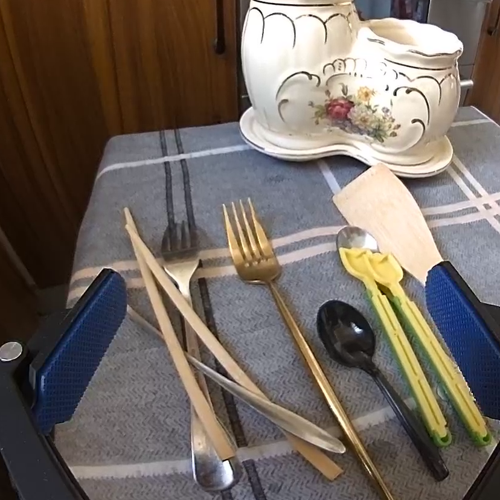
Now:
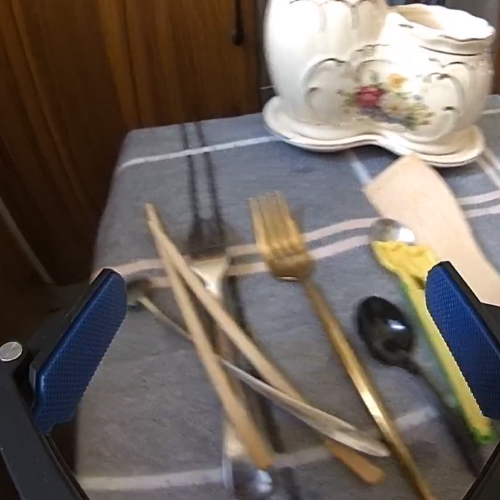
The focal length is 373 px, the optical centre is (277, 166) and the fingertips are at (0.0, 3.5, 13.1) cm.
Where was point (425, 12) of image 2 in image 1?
[398, 26]
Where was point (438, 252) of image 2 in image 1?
[402, 260]
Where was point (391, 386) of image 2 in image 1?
[351, 387]
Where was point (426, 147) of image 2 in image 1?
[395, 157]
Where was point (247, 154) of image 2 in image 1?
[222, 162]
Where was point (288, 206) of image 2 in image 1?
[256, 213]
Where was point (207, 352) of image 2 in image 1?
[177, 350]
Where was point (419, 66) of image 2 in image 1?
[388, 80]
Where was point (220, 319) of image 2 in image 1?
[190, 319]
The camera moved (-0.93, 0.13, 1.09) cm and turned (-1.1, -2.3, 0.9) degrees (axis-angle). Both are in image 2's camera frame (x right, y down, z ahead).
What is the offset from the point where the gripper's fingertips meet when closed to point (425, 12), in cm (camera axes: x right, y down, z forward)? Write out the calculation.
Match in image 1: (398, 26)
Lens distortion: too large to triangulate
Depth ≈ 26.6 cm
Right of the camera ≈ 12.0 cm
Down from the camera ≈ -12.5 cm
From the fingertips = (right, down, depth) − fingertips = (12.0, -12.5, 26.6) − (0.0, 3.5, 13.1) = (12.0, -16.0, 13.5) cm
Between the fingers? no
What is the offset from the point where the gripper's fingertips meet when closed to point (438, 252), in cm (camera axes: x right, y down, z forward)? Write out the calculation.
Match in image 1: (402, 260)
Lens distortion: too large to triangulate
Depth ≈ 21.2 cm
Right of the camera ≈ 10.0 cm
Down from the camera ≈ 5.3 cm
From the fingertips = (right, down, depth) − fingertips = (10.0, 5.3, 21.2) − (0.0, 3.5, 13.1) = (10.0, 1.8, 8.1) cm
Between the fingers? no
